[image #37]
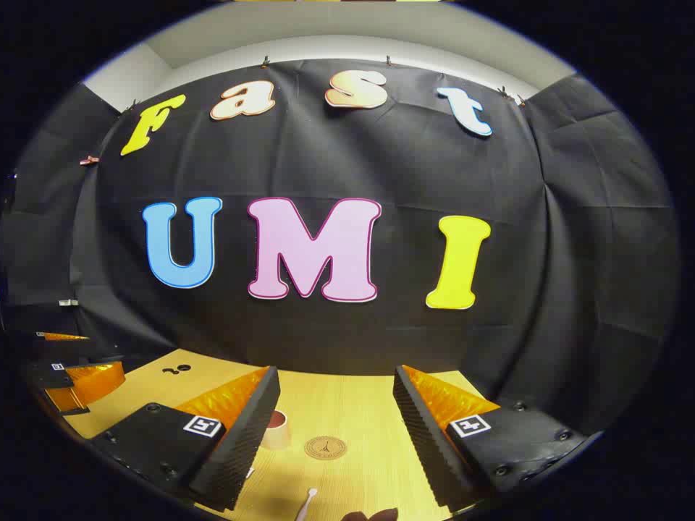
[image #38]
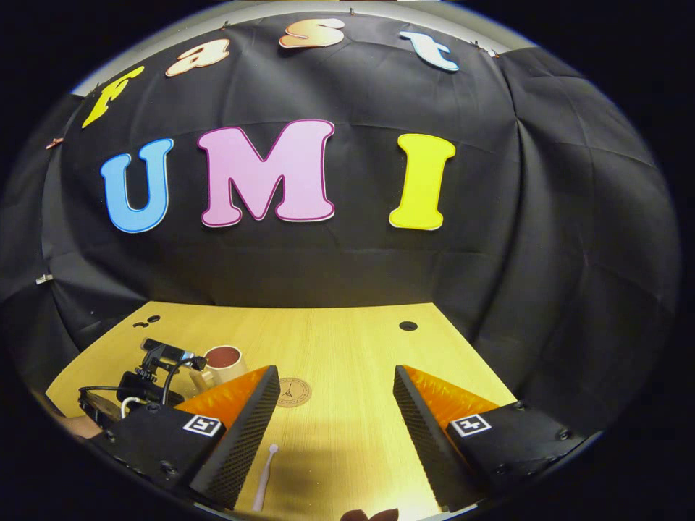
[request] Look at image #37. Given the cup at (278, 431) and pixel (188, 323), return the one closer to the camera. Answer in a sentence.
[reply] The cup at (278, 431) is closer to the camera.
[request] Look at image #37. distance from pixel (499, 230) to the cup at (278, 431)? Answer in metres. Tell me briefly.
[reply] About 0.805 m.
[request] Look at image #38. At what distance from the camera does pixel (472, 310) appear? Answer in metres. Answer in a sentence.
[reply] I'd say 0.750 m.
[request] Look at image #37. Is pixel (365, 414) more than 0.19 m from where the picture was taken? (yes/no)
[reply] Yes.
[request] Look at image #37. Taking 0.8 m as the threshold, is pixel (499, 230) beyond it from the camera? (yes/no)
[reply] No.
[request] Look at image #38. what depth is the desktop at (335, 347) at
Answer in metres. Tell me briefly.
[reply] 0.511 m from the camera.
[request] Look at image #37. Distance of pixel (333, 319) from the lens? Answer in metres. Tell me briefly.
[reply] 0.634 m.
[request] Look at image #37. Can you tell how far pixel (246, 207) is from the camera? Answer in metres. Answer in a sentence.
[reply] It's roughly 0.578 m from the lens.
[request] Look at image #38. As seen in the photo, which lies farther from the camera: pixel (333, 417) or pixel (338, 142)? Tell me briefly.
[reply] Pixel (338, 142), by depth.
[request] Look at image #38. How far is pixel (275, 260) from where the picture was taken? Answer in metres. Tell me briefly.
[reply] 0.627 m.
